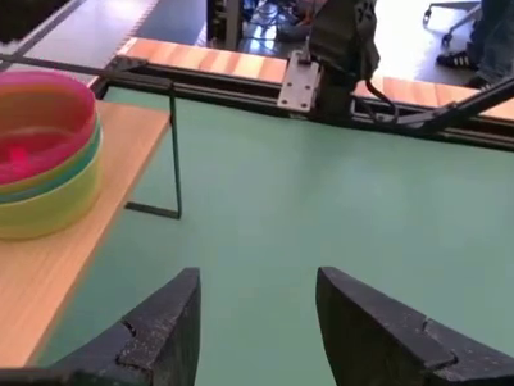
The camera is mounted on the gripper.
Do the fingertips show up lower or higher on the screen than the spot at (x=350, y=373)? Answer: higher
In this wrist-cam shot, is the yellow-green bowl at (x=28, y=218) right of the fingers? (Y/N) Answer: N
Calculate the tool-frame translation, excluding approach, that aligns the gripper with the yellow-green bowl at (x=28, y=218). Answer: 13.7 centimeters left, 4.0 centimeters down
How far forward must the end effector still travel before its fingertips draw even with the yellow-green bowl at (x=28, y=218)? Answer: about 15.7 centimeters
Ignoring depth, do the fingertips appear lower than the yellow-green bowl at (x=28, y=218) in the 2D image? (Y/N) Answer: Y
